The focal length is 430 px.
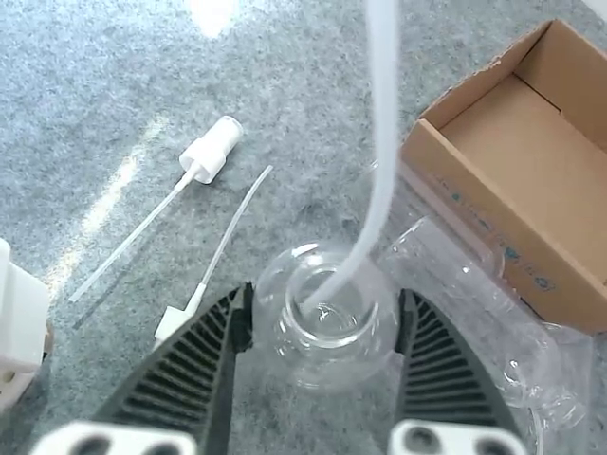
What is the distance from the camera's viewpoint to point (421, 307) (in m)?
0.12

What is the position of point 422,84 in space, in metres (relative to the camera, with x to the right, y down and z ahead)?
(0.085, -0.110, 0.329)

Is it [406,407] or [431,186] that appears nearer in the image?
[406,407]

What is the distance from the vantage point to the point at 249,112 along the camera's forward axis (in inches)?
11.58

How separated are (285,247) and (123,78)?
16.1cm

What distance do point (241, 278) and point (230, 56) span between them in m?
0.17

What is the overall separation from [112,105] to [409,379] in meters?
0.26

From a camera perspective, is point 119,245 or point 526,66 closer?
point 119,245

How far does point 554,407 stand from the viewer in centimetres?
24.3

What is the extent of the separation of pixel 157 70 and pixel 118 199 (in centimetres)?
10.1

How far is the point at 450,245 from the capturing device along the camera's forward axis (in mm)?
273

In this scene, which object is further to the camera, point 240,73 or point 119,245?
point 240,73

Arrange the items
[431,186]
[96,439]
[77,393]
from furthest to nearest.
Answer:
[431,186] → [77,393] → [96,439]

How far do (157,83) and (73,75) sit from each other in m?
0.05

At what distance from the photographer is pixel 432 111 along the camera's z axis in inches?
10.41

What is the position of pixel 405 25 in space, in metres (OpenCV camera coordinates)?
(0.077, -0.168, 0.355)

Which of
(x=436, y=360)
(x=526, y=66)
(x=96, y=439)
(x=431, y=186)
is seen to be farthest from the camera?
(x=526, y=66)

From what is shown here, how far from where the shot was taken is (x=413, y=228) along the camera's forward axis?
0.903 feet

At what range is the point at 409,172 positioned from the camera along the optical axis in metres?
0.27

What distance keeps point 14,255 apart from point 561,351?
31.8cm

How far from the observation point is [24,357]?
16.3cm

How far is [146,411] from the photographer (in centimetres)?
8.3

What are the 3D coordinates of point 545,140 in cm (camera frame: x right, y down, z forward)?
(17.5, -6.6, 32.2)
